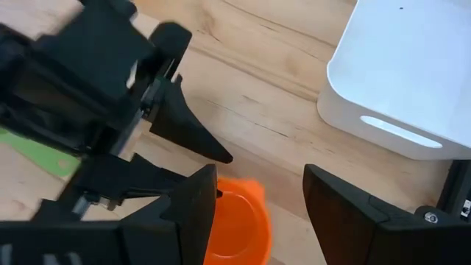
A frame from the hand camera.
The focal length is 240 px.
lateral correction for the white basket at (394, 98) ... 0.151 m right
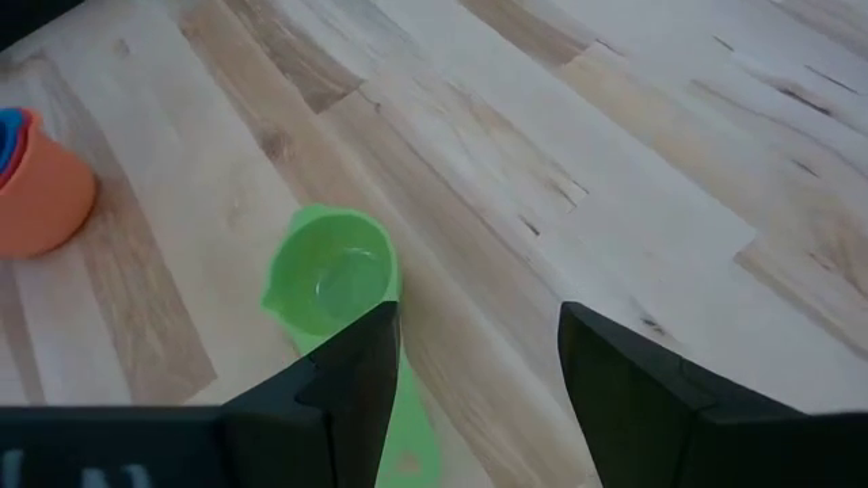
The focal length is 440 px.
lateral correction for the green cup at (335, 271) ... 0.068 m left
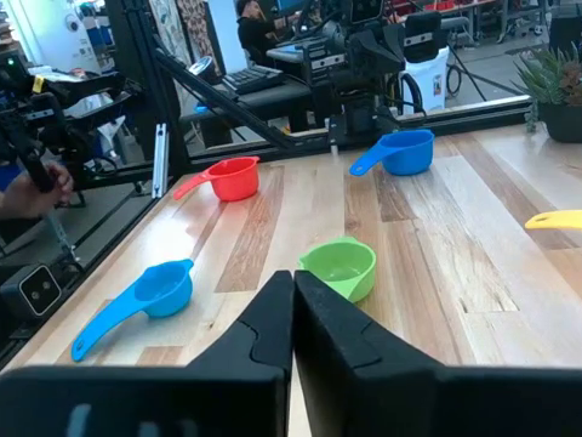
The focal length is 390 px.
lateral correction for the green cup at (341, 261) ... 0.071 m right
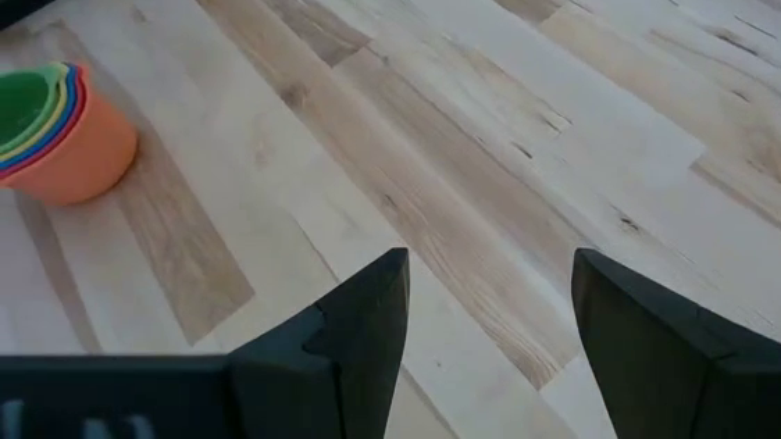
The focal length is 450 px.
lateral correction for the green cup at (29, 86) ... 0.283 m left
